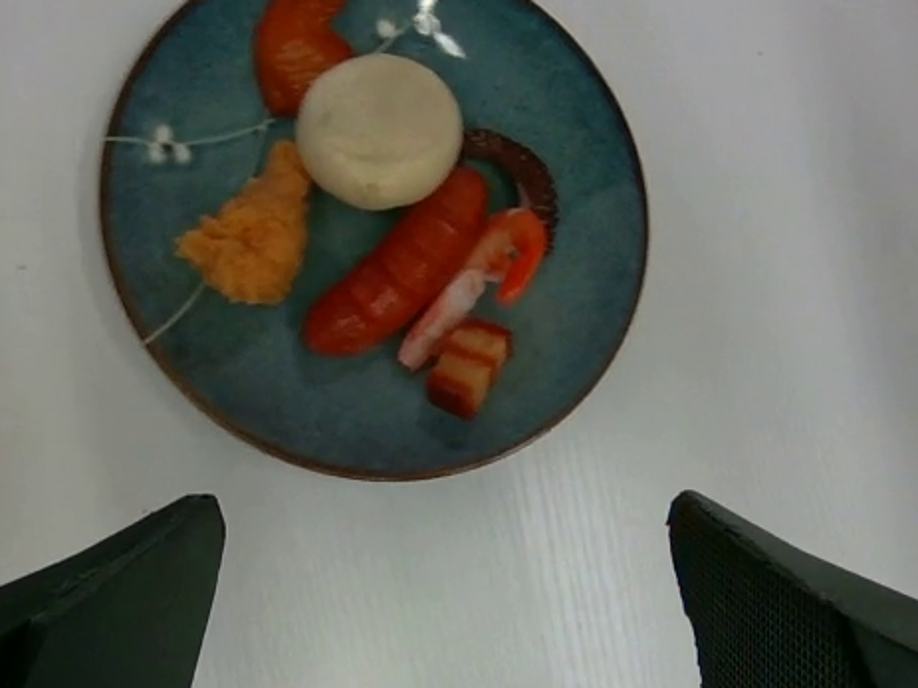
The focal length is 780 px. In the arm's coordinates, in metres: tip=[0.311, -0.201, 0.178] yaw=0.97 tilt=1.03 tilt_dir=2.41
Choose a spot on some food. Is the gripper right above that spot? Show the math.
Food: pixel (377, 123)
Going straight down, the gripper lands at: (353, 520)
Offset right in the picture ≈ 0.000 m
Offset up in the picture ≈ 0.136 m
Picture right, in the arm's axes = (cos(yaw), sin(yaw)) = (cos(0.97), sin(0.97)) = (0.565, 0.825)
Picture up, in the arm's axes = (-sin(yaw), cos(yaw)) = (-0.825, 0.565)
Move = offset right × picture right + offset up × picture up = 0.000 × (0.565, 0.825) + 0.136 × (-0.825, 0.565) = (-0.112, 0.077) m
Target = tip + move = (0.311, -0.201) + (-0.112, 0.077) = (0.199, -0.124) m
Distance to move = √((-0.112)² + 0.077²) = 0.136 m
Lined up (within 0.02 m)? 0.136 ≥ 0.02, so no
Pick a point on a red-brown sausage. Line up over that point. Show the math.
Red-brown sausage: pixel (399, 278)
Going straight down, the gripper lands at: (353, 520)
Offset right in the picture ≈ 0.011 m
Offset up in the picture ≈ 0.086 m
Picture right, in the arm's axes = (cos(yaw), sin(yaw)) = (cos(0.97), sin(0.97)) = (0.565, 0.825)
Picture up, in the arm's axes = (-sin(yaw), cos(yaw)) = (-0.825, 0.565)
Move = offset right × picture right + offset up × picture up = 0.011 × (0.565, 0.825) + 0.086 × (-0.825, 0.565) = (-0.065, 0.058) m
Target = tip + move = (0.311, -0.201) + (-0.065, 0.058) = (0.246, -0.143) m
Distance to move = √((-0.065)² + 0.058²) = 0.087 m
Lined up before the move (within 0.02 m)? 0.087 ≥ 0.02, so no
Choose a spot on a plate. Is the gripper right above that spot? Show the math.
Plate: pixel (189, 133)
Going straight down, the gripper lands at: (353, 520)
Offset right in the picture ≈ -0.067 m
Offset up in the picture ≈ 0.144 m
Picture right, in the arm's axes = (cos(yaw), sin(yaw)) = (cos(0.97), sin(0.97)) = (0.565, 0.825)
Picture up, in the arm's axes = (-sin(yaw), cos(yaw)) = (-0.825, 0.565)
Move = offset right × picture right + offset up × picture up = -0.067 × (0.565, 0.825) + 0.144 × (-0.825, 0.565) = (-0.157, 0.026) m
Target = tip + move = (0.311, -0.201) + (-0.157, 0.026) = (0.154, -0.175) m
Distance to move = √((-0.157)² + 0.026²) = 0.159 m
Lined up (within 0.02 m)? 0.159 ≥ 0.02, so no
